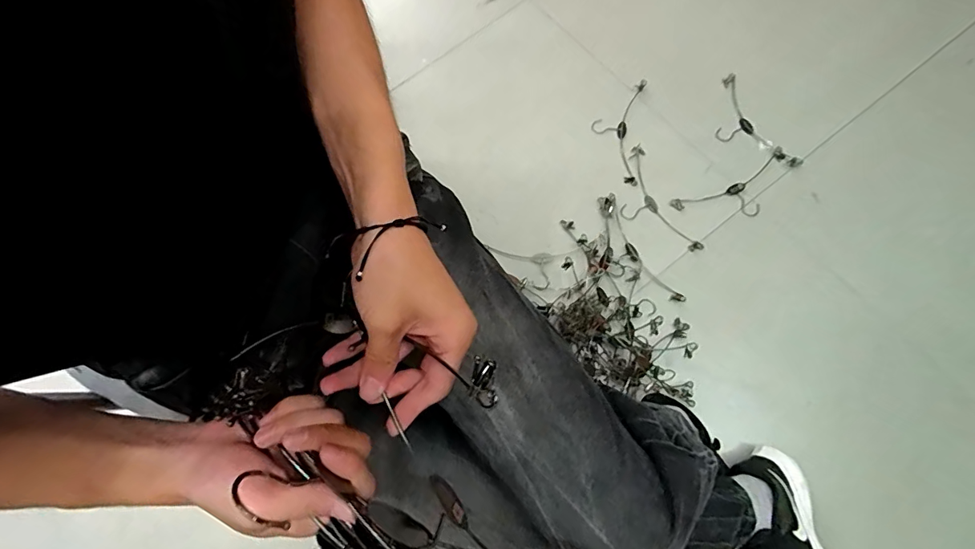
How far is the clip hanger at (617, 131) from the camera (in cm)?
106.5
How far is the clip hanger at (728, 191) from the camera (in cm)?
99.8
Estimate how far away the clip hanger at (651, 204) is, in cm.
101.2
